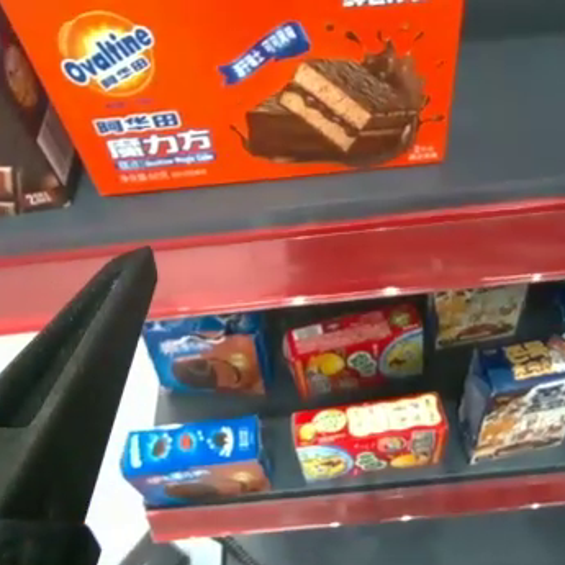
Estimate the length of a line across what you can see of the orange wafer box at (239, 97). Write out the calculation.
True size: about 16.4 cm
Endpoints: (51, 97), (451, 97)
Apparent size = 451 - 51 = 400 px
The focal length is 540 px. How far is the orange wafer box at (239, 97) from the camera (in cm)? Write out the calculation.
Depth = focal length * true size / apparent size = 540 * 16.4 / 400 = 22.1 cm
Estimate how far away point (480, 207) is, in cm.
23.7
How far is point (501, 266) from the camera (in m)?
0.248
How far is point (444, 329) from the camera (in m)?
0.589
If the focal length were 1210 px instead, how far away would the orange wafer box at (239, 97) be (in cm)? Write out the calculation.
Depth = focal length * true size / apparent size = 1210 * 16.4 / 400 = 49.6 cm
